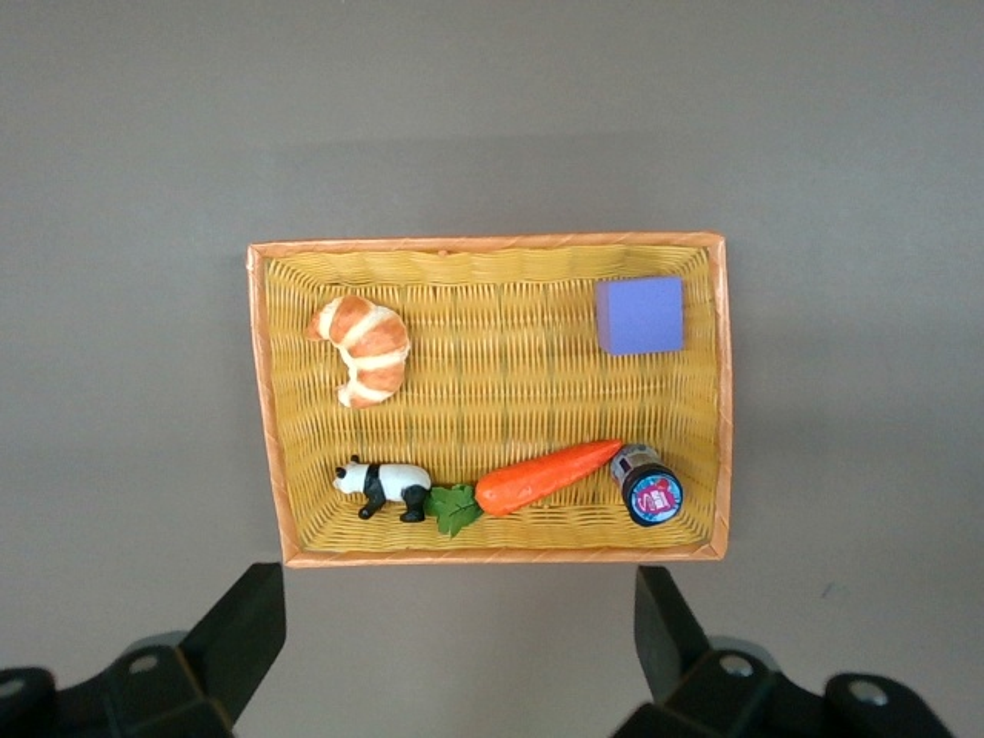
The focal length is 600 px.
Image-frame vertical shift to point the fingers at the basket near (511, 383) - Up.
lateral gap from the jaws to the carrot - Right: 3.5 cm.
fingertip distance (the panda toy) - 39.3 cm.
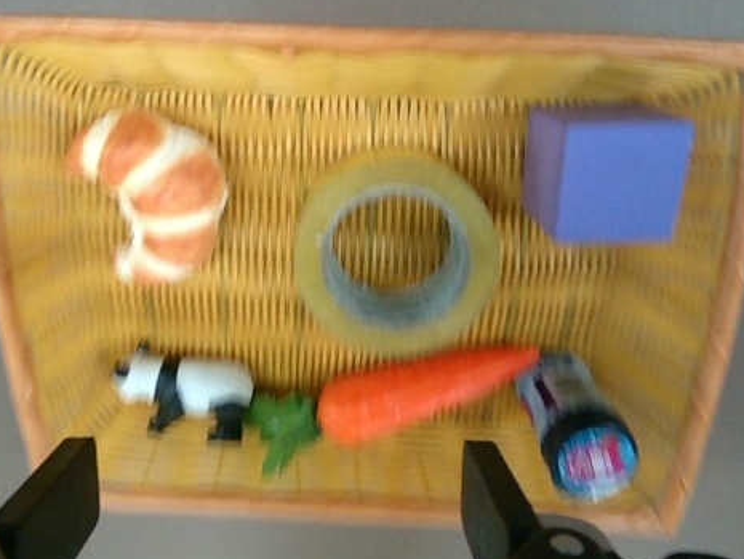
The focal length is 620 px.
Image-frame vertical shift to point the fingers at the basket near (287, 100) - Up.
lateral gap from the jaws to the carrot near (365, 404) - Right: 3.9 cm.
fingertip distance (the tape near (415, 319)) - 20.7 cm.
